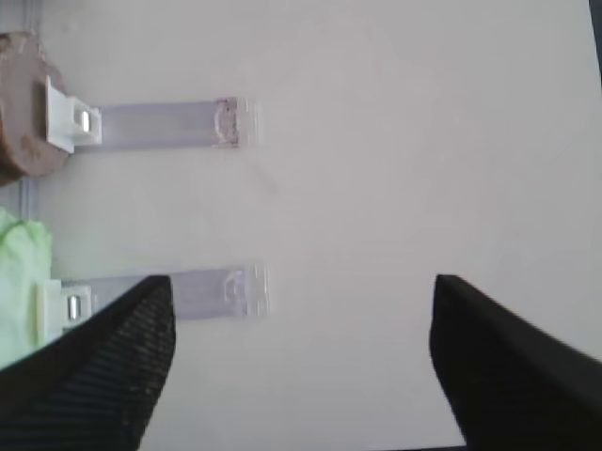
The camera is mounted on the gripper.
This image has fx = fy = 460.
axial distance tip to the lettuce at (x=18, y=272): 5.0 inches
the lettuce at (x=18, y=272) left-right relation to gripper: Left
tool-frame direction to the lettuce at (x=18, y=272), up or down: Down
